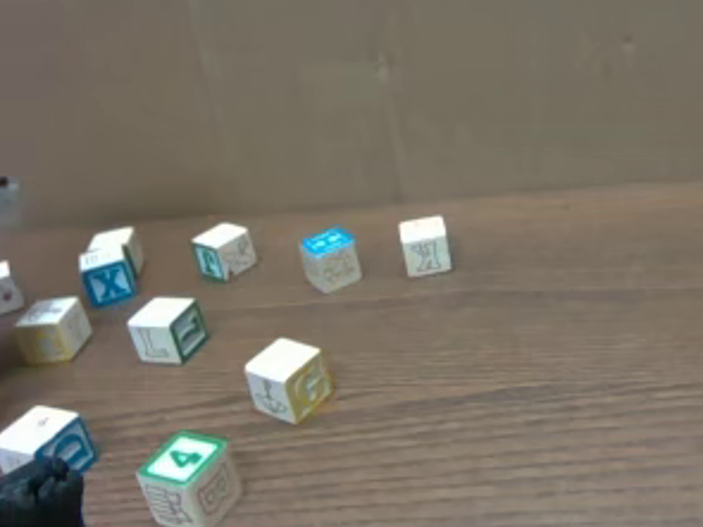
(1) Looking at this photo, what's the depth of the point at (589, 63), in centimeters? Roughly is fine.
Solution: Around 56 centimeters.
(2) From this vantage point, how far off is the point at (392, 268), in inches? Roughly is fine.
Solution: Around 22 inches.
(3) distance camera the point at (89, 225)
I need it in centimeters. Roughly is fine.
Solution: Around 76 centimeters.
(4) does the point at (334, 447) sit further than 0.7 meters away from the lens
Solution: No.
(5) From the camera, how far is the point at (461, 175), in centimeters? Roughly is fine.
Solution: Around 63 centimeters.
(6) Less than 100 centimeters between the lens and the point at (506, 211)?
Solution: Yes.
